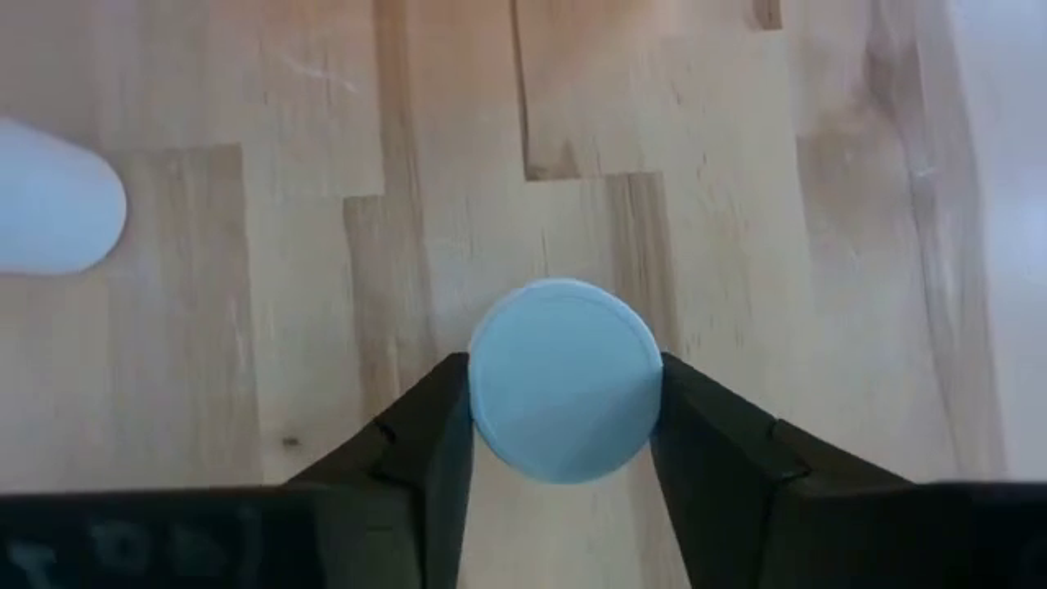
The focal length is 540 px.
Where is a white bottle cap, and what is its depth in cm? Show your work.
Position in the image: (563, 403)
Endpoints: (565, 278), (565, 483)
Apparent size = 483 - 278 = 205 px
Actual size ≈ 3.9 cm
Distance = focal length * actual size / apparent size = 540 * 3.9 / 205 = 10.3 cm
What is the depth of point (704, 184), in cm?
17.1
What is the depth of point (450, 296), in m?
0.167
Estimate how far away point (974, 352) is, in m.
0.174
